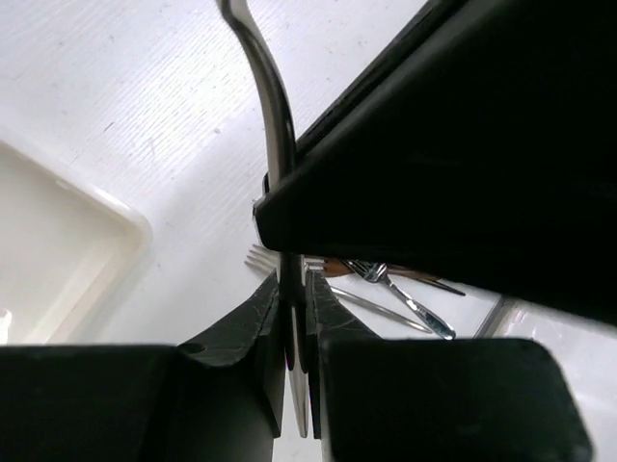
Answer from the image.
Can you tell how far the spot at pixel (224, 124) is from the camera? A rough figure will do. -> 13 inches.
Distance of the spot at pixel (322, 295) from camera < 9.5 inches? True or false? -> True.
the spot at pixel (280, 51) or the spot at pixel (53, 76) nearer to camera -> The spot at pixel (53, 76).
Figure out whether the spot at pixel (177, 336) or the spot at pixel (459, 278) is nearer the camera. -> The spot at pixel (459, 278).
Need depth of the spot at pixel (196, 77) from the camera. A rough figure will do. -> 12 inches.
